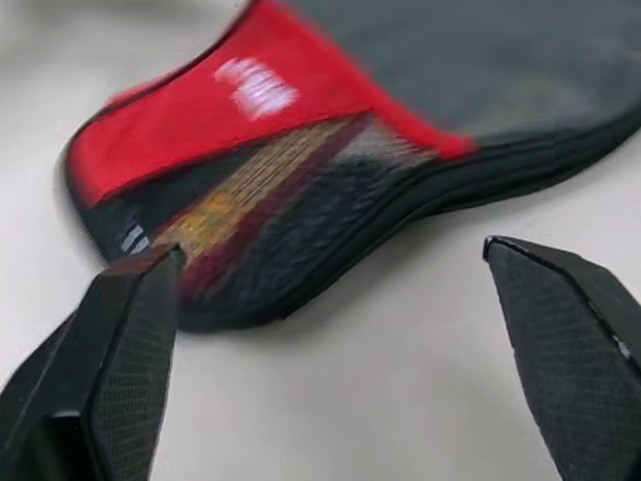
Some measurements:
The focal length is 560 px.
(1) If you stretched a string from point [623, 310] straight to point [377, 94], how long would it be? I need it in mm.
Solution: 160 millimetres
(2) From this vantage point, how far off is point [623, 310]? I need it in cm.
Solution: 7.6 centimetres
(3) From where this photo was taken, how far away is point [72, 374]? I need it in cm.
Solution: 6.3 centimetres
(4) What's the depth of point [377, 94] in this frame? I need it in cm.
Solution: 22.1 centimetres
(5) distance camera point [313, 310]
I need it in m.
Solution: 0.204 metres
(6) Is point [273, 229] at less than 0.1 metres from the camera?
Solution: no
